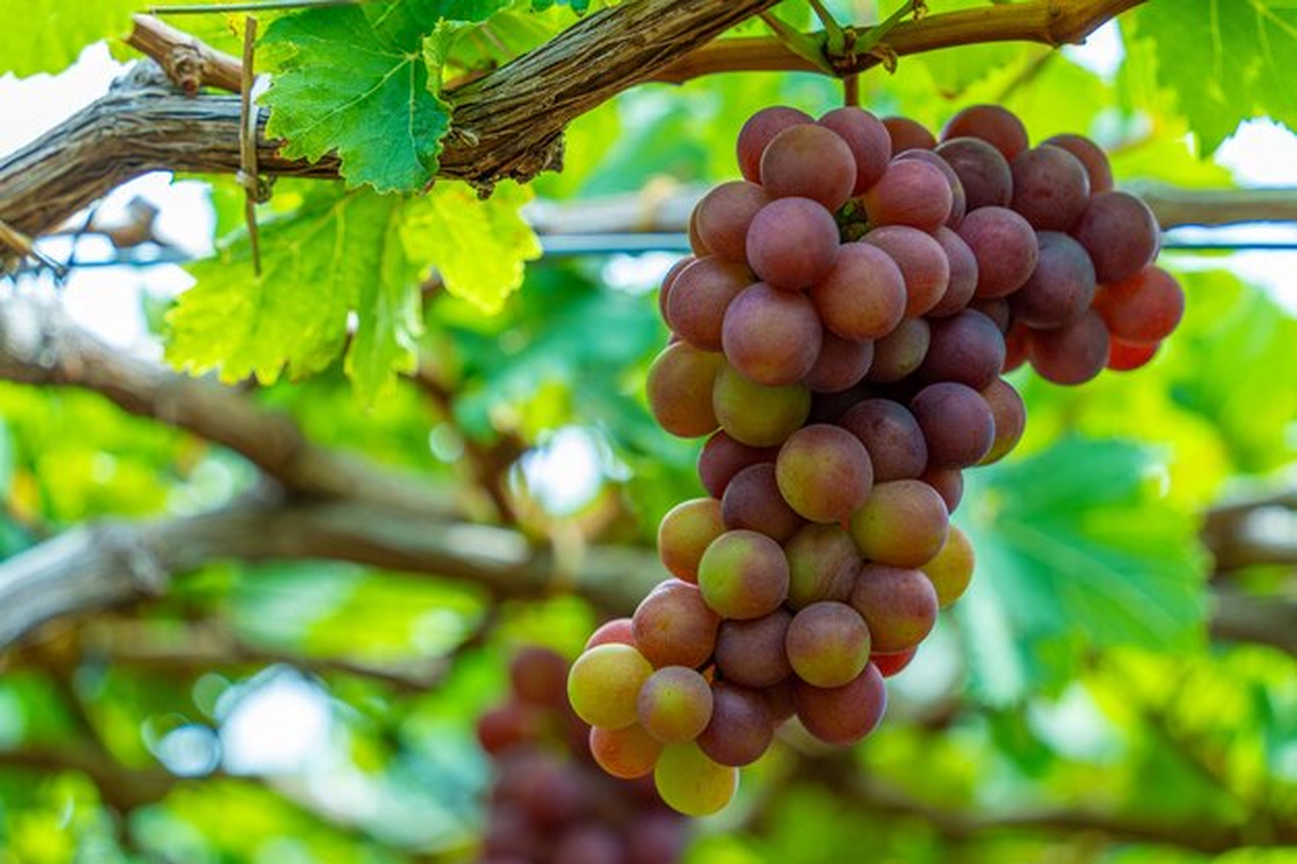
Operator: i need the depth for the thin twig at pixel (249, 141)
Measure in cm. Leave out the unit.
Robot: 54.5
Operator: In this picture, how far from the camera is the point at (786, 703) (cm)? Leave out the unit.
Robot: 50.5
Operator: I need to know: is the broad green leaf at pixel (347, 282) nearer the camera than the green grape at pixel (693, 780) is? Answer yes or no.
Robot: No.
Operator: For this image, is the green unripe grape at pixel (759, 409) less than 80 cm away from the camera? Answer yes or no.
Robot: Yes.
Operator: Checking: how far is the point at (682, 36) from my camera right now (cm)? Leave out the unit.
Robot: 50.4
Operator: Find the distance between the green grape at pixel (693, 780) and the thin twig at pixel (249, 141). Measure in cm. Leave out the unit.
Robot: 17.6
